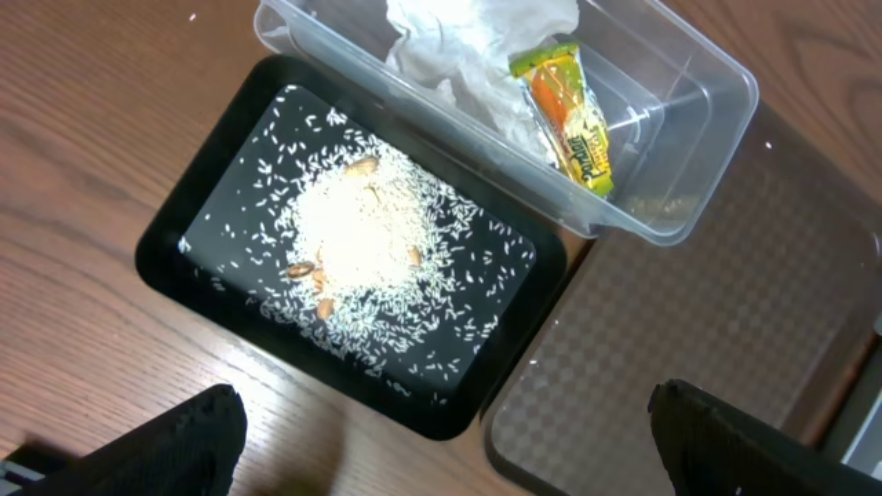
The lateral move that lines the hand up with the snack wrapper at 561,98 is 9 cm to the right.
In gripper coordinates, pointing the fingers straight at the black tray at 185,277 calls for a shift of 19 cm to the left and 9 cm down.
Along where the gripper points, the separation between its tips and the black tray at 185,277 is 22 cm.
